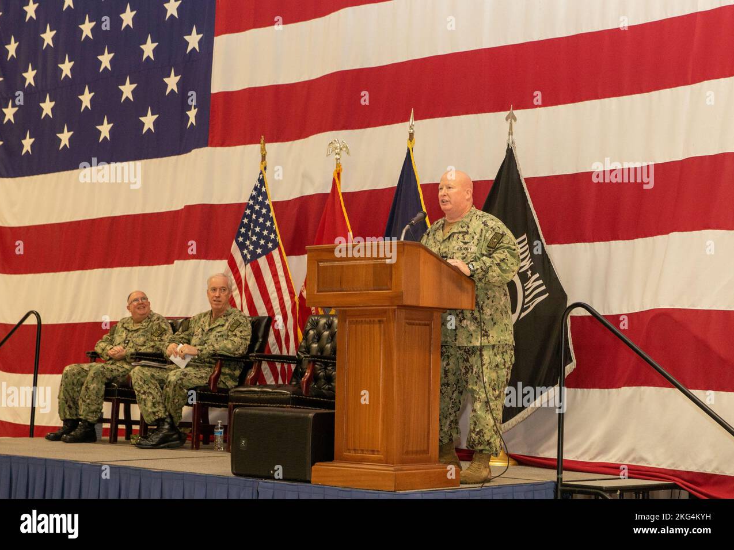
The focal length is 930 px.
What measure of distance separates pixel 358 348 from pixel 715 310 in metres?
2.14

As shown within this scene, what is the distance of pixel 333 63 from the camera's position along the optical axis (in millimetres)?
6898

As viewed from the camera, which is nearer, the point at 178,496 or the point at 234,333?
the point at 178,496

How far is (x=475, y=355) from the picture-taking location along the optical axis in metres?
4.48

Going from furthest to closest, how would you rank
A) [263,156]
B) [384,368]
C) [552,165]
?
[263,156], [552,165], [384,368]

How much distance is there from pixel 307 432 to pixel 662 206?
2.48 metres

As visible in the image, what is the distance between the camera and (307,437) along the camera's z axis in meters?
4.12

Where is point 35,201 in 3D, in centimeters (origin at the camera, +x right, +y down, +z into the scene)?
(-317, -71, 886)

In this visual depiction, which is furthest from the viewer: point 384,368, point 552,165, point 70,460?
point 552,165

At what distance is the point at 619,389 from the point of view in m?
5.31

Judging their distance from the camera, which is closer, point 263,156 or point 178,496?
point 178,496

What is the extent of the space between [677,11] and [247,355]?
3354 mm

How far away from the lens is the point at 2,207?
9.06 metres

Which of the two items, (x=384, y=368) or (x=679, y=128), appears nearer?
(x=384, y=368)

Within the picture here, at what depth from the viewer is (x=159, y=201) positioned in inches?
315

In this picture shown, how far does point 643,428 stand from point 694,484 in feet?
1.33

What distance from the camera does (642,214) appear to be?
17.4 ft

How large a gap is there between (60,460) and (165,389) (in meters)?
1.31

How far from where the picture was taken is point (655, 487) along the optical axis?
4.76 metres

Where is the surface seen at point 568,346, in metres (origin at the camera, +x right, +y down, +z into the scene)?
(1.16, 0.41, 5.31)

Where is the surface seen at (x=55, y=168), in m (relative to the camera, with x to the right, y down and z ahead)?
(-2.94, -1.01, 8.75)

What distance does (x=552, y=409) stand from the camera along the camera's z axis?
5.56 meters
